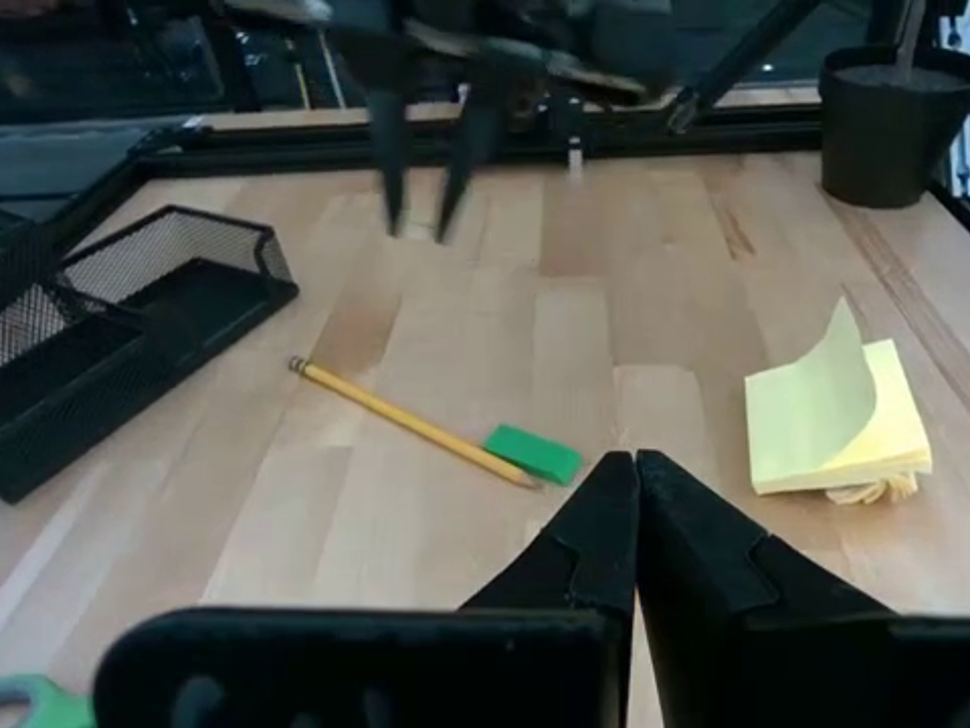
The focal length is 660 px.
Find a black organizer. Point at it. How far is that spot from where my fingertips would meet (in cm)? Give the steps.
Where the fingertips would meet: pixel (630, 485), depth ≈ 11.0 cm
Black organizer: pixel (112, 320), depth ≈ 37.6 cm
Ahead = object depth - fingertip depth = 37.6 - 11.0 = 26.6 cm
Right of the fingertips ≈ -27.6 cm
Down from the fingertips ≈ -4.8 cm
Straight-line distance = √(ahead² + right² + down²) = √(26.6² + (-27.6)² + (-4.8)²) = 38.6 cm
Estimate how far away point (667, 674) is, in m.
0.081
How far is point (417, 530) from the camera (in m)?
0.305
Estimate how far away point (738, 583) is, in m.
0.063
